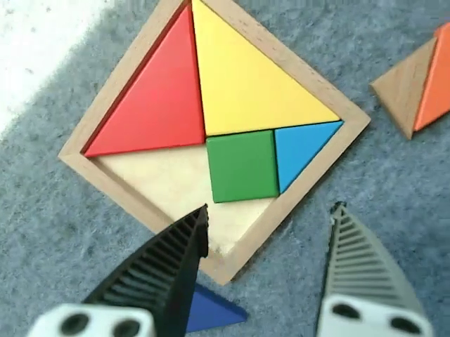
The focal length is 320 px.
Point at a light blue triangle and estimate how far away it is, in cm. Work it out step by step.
Position in the image: (299, 150)
Opposite edges: (278, 129), (312, 158)
Apparent span = √((312 - 278)² + (158 - 129)²) = 45 px
True span ≈ 2.3 cm
Depth = focal length · true span / apparent span = 320 · 2.3 / 45 = 16.4 cm
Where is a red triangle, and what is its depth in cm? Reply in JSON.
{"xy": [158, 98], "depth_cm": 16.6}
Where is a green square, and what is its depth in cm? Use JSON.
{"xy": [242, 166], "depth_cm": 16.8}
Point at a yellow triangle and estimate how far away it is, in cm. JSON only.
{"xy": [246, 84], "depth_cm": 16.0}
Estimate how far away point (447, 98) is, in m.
0.150
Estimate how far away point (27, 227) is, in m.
0.200
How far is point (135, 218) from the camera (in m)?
0.190
